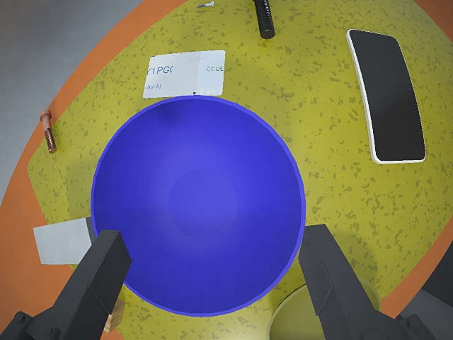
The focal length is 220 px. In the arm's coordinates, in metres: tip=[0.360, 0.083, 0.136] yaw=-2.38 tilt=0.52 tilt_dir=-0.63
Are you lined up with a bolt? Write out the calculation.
Bolt: at (264, 19)
Going straight down, the gripper lands at: (231, 219)
Error right in the image ~ 0.043 m
Error up in the image ~ 0.193 m
Image right, in the arm's axes = (cos(yaw), sin(yaw)) = (cos(-2.38), sin(-2.38)) = (-0.724, -0.690)
Image up, in the arm's axes = (-sin(yaw), cos(yaw)) = (0.690, -0.724)
Move = error right * image right + error up * image up = 0.043 * (-0.724, -0.690) + 0.193 * (0.690, -0.724) = (0.102, -0.169) m
Target = tip + move = (0.360, 0.083) + (0.102, -0.169) = (0.462, -0.086) m
Distance to move = sqrt(0.102**2 + (-0.169)**2) = 0.197 m
Lined up (within 0.02 m)? 0.197 >= 0.02, so no
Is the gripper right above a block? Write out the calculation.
Block: at (64, 241)
Going straight down, the gripper lands at: (231, 219)
Error right in the image ~ -0.144 m
Error up in the image ~ -0.018 m
Image right, in the arm's axes = (cos(yaw), sin(yaw)) = (cos(-2.38), sin(-2.38)) = (-0.724, -0.690)
Image up, in the arm's axes = (-sin(yaw), cos(yaw)) = (0.690, -0.724)
Move = error right * image right + error up * image up = -0.144 * (-0.724, -0.690) + (-0.018) * (0.690, -0.724) = (0.092, 0.112) m
Target = tip + move = (0.360, 0.083) + (0.092, 0.112) = (0.452, 0.195) m
Distance to move = sqrt(0.092**2 + 0.112**2) = 0.145 m
Lined up (within 0.02 m)? 0.145 >= 0.02, so no
